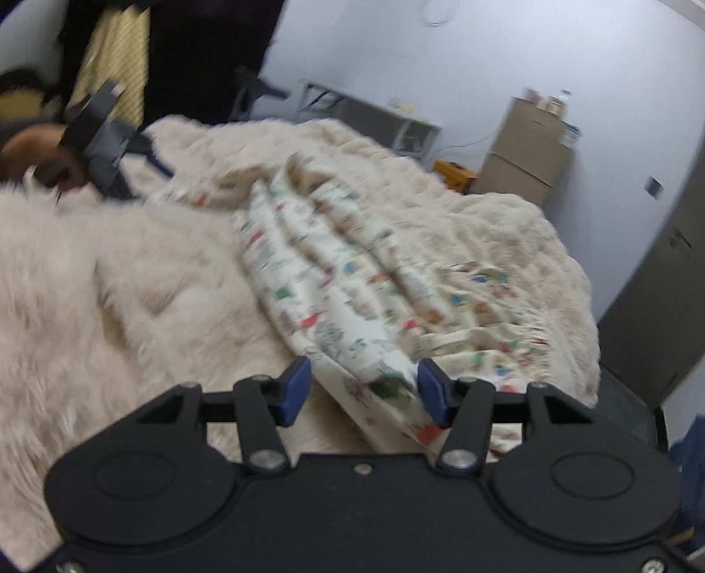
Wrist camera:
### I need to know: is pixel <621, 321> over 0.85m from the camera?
Yep

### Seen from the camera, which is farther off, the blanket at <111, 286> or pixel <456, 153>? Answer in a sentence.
Between pixel <456, 153> and the blanket at <111, 286>, the one that lies farther from the camera is pixel <456, 153>.

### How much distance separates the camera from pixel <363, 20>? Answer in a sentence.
Pixel <363, 20> has a depth from the camera of 2.06m.

